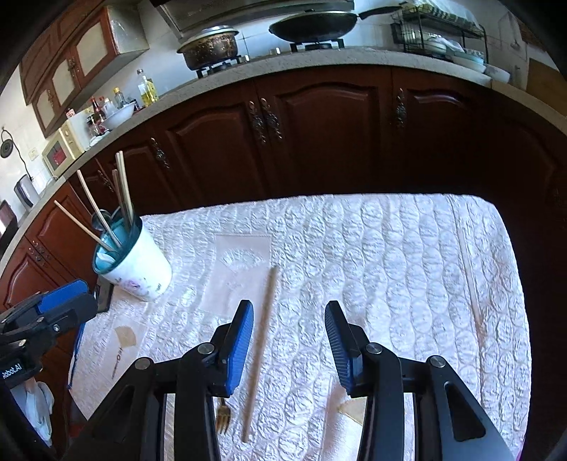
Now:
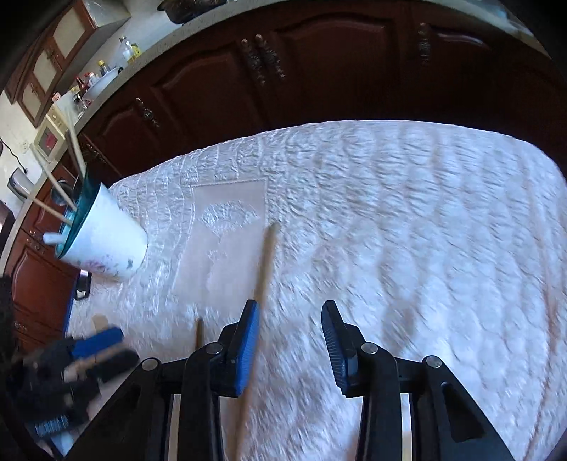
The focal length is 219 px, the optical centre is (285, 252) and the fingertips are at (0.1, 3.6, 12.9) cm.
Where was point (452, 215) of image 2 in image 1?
[393, 259]
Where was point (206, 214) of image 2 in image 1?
[225, 256]
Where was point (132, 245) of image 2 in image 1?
[161, 272]
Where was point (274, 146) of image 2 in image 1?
[277, 213]
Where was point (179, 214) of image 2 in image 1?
[203, 253]
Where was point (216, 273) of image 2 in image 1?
[234, 297]
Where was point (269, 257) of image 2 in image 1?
[272, 287]
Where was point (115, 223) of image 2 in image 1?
[151, 254]
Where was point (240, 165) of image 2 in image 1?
[253, 224]
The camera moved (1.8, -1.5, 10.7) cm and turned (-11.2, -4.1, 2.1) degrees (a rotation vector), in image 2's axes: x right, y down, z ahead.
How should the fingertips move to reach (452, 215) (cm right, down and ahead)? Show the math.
Match in image 1: (393, 259)
Lens distortion: too large to triangulate
Depth by eye ≈ 14.8 cm
Right of the camera ≈ 14.5 cm
Down from the camera ≈ -3.2 cm
From the fingertips = (right, down, depth) - fingertips = (14.5, -3.2, 14.8) - (0.1, 3.6, 12.9) = (14.4, -6.8, 1.9) cm
Between the fingers? no
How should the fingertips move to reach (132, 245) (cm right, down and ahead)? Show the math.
Match in image 1: (161, 272)
Lens distortion: too large to triangulate
Depth by eye ≈ 24.0 cm
Right of the camera ≈ -20.5 cm
Down from the camera ≈ -0.9 cm
From the fingertips = (right, down, depth) - fingertips = (-20.5, -0.9, 24.0) - (0.1, 3.6, 12.9) = (-20.6, -4.5, 11.1) cm
Between the fingers? no
